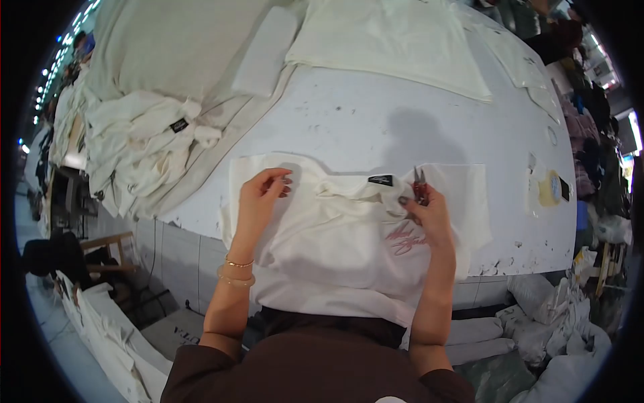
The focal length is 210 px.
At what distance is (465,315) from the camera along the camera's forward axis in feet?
3.43

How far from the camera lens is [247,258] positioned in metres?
0.29

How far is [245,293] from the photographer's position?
30.6cm

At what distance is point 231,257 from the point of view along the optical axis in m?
0.28

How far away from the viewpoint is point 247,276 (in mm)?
313

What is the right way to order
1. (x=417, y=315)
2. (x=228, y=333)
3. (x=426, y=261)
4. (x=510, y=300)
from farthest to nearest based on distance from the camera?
1. (x=510, y=300)
2. (x=426, y=261)
3. (x=417, y=315)
4. (x=228, y=333)

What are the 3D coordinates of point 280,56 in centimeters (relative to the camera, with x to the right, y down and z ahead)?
(-12.5, -35.4, 40.3)

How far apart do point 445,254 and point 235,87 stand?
552 millimetres

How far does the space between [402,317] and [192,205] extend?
0.54 metres

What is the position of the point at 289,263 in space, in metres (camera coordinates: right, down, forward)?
(-0.083, 0.121, 0.382)

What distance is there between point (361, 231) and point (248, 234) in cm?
20.1

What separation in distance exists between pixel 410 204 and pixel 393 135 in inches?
6.34

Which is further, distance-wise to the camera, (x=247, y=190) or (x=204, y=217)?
(x=204, y=217)

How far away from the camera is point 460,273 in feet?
1.26

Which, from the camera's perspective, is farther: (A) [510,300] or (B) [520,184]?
(A) [510,300]

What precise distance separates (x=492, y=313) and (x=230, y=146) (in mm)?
1772

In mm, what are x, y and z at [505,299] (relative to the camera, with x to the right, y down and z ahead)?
(1408, 796, 1071)

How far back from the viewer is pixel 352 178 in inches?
14.41

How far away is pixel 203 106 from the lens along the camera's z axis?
37.7 cm

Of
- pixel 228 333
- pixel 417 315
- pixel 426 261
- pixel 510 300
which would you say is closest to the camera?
pixel 228 333

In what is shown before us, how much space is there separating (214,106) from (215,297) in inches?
16.04

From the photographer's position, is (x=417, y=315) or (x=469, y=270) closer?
(x=417, y=315)

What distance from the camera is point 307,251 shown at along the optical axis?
0.37 m
